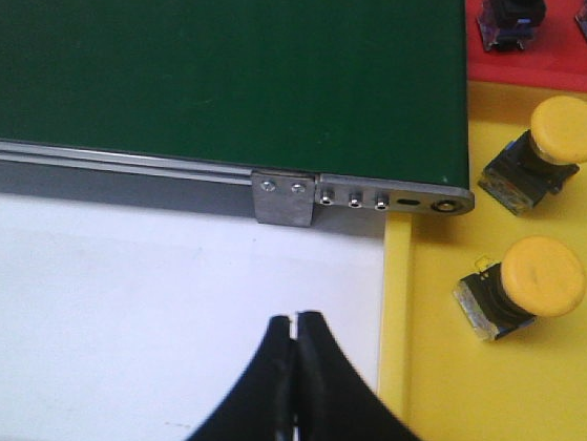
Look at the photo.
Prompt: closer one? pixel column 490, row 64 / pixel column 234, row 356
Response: Pixel column 234, row 356 is the nearer one.

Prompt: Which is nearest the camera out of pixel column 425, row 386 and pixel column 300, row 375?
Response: Pixel column 300, row 375.

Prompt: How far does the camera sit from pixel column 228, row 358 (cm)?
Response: Estimated at 29.5 centimetres.

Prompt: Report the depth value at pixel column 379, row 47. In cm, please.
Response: 28.7 centimetres or so.

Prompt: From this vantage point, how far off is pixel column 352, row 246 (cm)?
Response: Approximately 32.2 centimetres.

